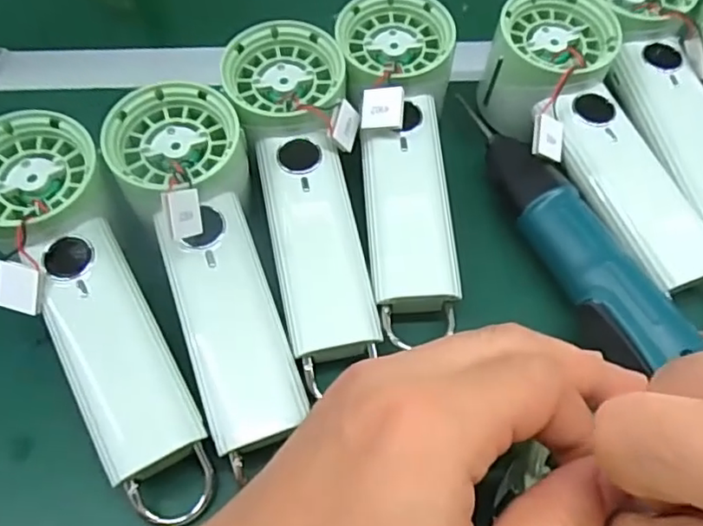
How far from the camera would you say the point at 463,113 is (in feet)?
1.179

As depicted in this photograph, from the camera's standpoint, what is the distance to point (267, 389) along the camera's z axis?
0.825 ft

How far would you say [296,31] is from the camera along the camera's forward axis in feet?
1.064

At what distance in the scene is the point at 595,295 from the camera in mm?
275

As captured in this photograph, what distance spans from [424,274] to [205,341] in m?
0.102

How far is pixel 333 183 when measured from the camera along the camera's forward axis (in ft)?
0.986

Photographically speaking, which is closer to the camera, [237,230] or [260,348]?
[260,348]

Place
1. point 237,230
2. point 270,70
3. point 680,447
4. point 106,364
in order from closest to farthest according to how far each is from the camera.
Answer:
point 680,447 < point 106,364 < point 237,230 < point 270,70

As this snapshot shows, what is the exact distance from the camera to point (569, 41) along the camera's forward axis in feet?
1.085

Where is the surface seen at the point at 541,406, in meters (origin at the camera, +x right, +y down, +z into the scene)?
(0.051, 0.038, 0.164)

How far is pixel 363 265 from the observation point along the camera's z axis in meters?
0.288

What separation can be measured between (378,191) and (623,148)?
12.5cm

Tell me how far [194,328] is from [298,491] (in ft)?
0.413

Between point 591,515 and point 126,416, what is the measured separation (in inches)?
6.80

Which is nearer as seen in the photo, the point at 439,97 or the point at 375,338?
the point at 375,338

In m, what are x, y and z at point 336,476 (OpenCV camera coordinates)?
(-0.004, 0.051, 0.148)

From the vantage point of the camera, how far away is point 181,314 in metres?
0.270

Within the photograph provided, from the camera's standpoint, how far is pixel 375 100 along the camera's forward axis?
0.306 metres

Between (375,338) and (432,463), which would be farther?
(375,338)

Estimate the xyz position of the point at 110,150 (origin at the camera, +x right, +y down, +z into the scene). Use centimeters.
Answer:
(-11.0, -5.1, 28.0)

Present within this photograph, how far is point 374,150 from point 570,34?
12.8 centimetres

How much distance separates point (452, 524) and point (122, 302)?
18.3 cm

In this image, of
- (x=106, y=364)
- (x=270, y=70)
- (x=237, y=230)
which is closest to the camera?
(x=106, y=364)
